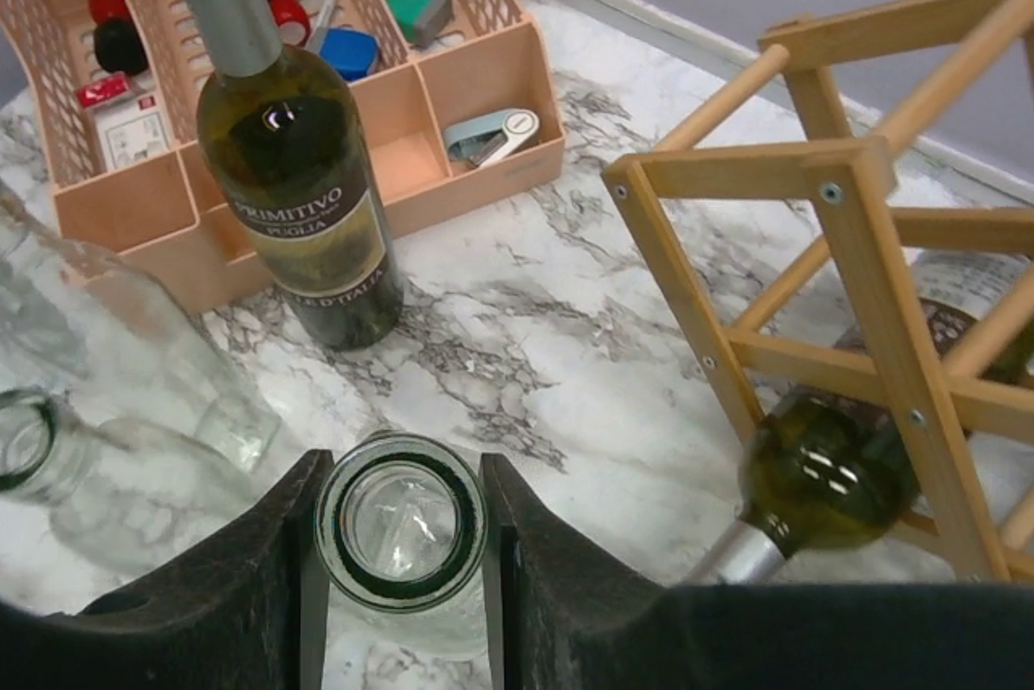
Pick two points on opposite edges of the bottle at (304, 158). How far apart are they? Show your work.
True size ~ 6.7 cm
Edge pixels: (218, 181), (363, 143)
Apparent size = sqrt((363 - 218)**2 + (181 - 143)**2) = 150 px
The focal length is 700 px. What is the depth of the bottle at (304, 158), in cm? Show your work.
Distance = focal length * true size / apparent size = 700 * 6.7 / 150 = 31.3 cm
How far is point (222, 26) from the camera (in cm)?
25.2
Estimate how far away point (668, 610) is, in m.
0.040
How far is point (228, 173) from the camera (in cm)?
30.5
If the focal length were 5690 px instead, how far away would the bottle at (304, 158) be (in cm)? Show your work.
Distance = focal length * true size / apparent size = 5690 * 6.7 / 150 = 254.2 cm
